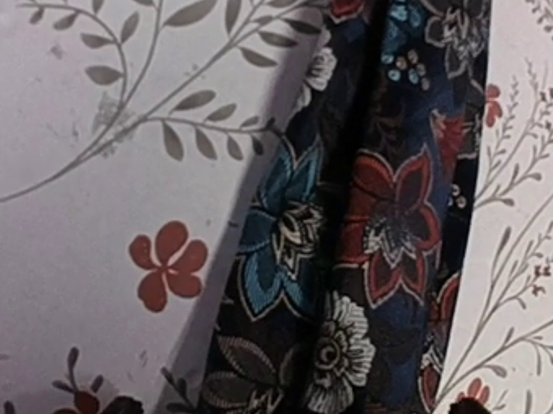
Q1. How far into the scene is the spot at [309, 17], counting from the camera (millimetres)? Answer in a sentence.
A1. The distance between the lens and the spot at [309, 17] is 126 millimetres.

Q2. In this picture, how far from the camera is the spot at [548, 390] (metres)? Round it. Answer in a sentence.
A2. The spot at [548, 390] is at a depth of 0.16 metres.

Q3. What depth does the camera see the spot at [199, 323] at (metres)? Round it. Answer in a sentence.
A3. The z-distance from the camera to the spot at [199, 323] is 0.11 metres.

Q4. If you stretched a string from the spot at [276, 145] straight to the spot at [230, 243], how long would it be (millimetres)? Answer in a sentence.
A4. The real-world distance between the spot at [276, 145] and the spot at [230, 243] is approximately 24 millimetres.

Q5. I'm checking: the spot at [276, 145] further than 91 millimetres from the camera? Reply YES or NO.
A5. YES.

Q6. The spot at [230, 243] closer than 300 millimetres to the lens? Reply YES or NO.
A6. YES.

